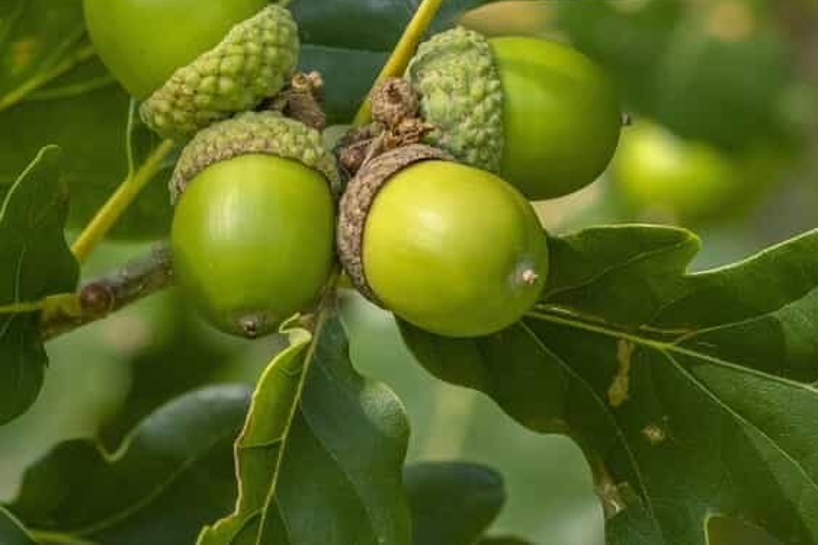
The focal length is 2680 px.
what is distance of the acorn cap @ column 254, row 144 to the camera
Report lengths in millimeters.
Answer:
267mm
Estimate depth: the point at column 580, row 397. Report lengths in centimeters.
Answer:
27.8cm
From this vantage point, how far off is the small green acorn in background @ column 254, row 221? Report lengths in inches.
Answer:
10.2in
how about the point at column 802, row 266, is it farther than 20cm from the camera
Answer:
yes
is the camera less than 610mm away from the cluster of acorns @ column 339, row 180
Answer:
yes
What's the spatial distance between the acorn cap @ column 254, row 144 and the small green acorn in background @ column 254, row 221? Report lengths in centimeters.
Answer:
1.2cm
